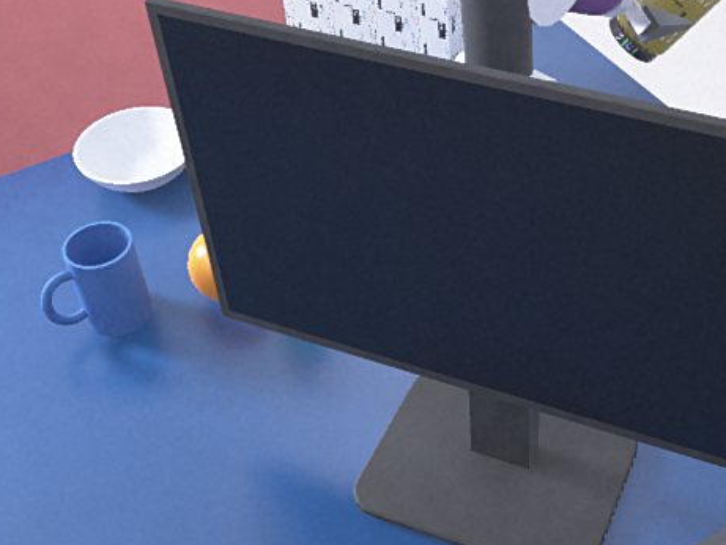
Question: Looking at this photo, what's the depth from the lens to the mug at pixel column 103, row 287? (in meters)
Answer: 1.154 m

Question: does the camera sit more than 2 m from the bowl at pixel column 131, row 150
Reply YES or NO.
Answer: NO

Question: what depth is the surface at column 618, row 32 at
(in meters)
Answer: 1.363 m

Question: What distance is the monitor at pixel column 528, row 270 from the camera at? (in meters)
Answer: 0.842 m

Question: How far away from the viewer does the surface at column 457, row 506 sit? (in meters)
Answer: 1.006 m

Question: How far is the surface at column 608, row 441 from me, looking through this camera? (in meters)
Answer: 1.038 m

